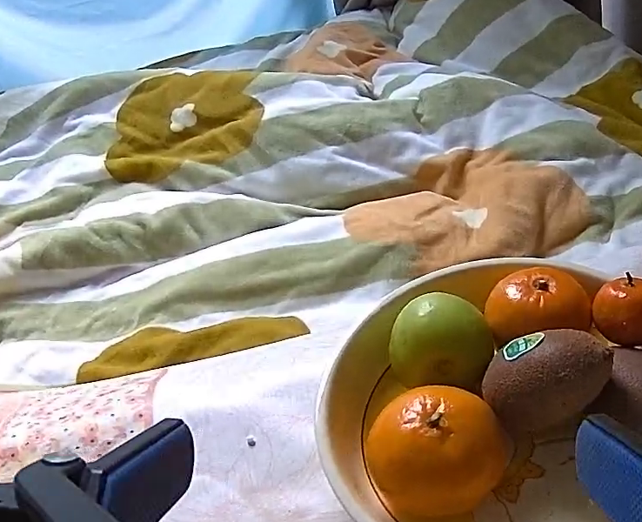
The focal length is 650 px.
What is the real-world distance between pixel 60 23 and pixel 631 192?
125.7cm

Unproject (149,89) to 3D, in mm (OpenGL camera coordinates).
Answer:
(-286, 282, -1021)

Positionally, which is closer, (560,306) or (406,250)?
(560,306)

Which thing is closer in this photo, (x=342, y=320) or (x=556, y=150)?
(x=342, y=320)

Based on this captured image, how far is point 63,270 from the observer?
78.5 cm

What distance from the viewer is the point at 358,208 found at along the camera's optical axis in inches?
30.44

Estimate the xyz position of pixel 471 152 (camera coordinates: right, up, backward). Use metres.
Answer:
(0.195, 0.142, -0.823)

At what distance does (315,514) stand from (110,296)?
20.74 inches

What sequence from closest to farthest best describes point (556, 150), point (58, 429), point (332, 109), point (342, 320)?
point (58, 429)
point (342, 320)
point (556, 150)
point (332, 109)

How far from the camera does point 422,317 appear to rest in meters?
0.317

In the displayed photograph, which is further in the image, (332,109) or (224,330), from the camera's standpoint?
(332,109)

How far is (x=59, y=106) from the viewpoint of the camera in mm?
1064

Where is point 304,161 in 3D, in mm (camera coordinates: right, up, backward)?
(-23, 129, -838)

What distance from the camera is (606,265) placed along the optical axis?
15.94 inches

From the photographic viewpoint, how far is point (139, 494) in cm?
11.9

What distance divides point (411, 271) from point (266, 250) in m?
0.165

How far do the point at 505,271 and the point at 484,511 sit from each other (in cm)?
14.4

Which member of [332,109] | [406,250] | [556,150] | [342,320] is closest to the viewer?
[342,320]

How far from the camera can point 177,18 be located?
140.6 cm

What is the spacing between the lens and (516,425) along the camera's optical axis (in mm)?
279

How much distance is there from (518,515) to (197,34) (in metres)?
1.379

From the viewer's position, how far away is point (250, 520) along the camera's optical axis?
30.4cm

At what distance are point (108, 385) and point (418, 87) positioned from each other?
663mm
